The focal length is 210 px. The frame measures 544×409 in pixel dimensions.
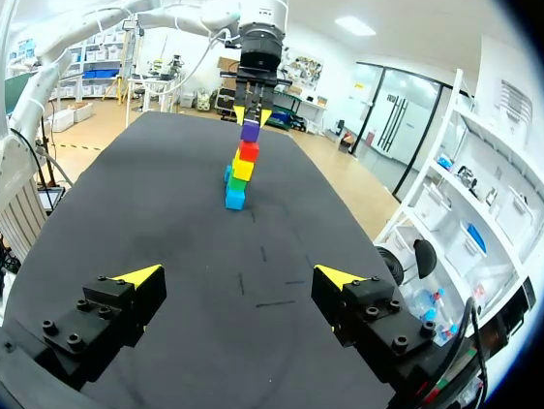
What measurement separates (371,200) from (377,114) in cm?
221.4

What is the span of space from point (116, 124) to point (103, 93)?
6.728 ft

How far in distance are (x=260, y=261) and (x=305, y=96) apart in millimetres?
4754

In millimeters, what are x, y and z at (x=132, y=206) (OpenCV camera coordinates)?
(-243, 6, 299)

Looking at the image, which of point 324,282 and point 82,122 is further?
point 82,122

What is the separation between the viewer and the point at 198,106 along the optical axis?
3.612 m

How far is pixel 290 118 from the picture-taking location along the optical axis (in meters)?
4.100

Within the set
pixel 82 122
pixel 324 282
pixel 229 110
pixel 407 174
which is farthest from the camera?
pixel 229 110

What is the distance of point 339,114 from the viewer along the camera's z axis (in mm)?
4649

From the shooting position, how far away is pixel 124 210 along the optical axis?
284 millimetres

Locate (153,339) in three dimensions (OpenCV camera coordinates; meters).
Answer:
(-0.124, 0.153, 0.161)

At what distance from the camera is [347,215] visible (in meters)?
0.514

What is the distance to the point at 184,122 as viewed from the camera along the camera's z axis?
0.691 meters

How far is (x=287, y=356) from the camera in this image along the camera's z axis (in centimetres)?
20.0

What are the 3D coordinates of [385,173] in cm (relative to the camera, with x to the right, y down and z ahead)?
(222.0, -57.8, 350.2)

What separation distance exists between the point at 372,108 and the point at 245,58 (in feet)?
14.875

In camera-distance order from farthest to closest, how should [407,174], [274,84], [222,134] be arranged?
[407,174]
[222,134]
[274,84]

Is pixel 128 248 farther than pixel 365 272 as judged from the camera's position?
No

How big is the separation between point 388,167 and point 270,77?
3.870m

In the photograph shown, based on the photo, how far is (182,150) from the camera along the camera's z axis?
0.510 meters

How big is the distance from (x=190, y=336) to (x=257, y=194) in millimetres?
329

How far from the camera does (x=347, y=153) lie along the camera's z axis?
4266 millimetres

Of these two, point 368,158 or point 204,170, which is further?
point 368,158
